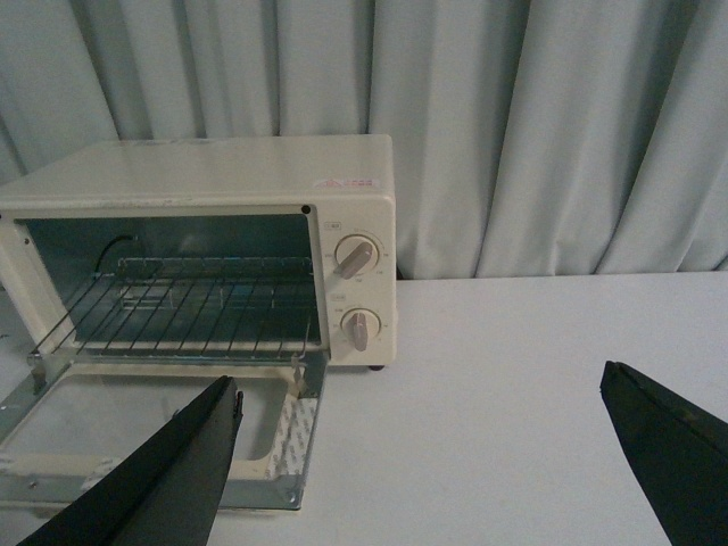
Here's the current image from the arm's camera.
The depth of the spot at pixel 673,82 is 470 mm.
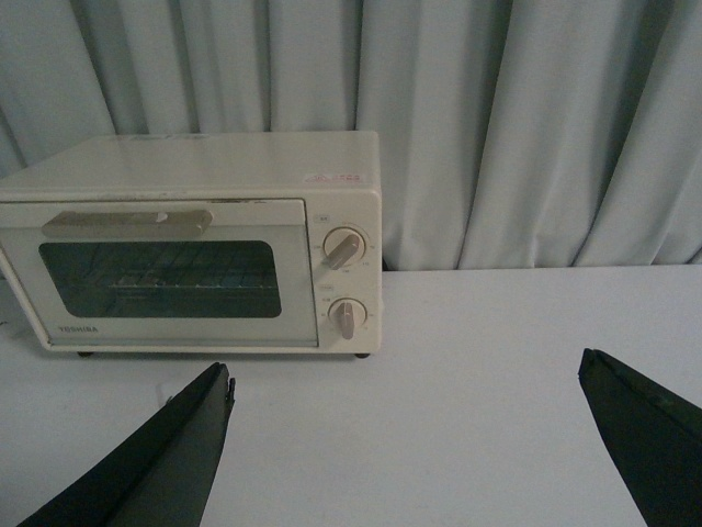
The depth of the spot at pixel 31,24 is 467 mm.
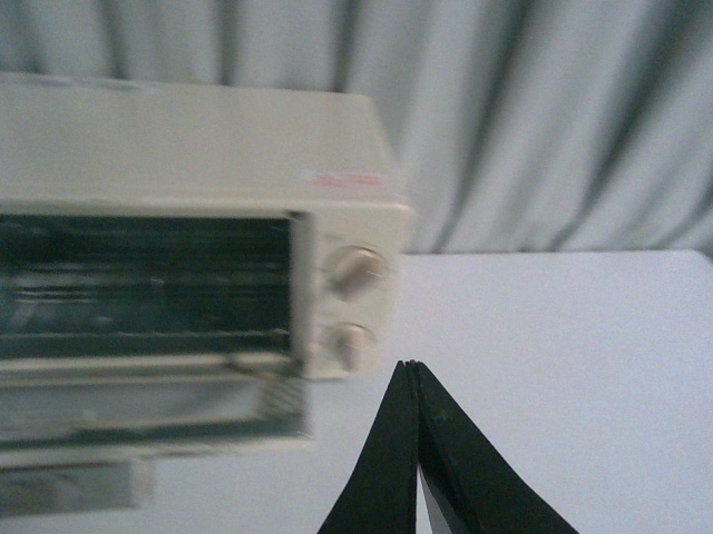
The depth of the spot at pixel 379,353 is 366 mm.
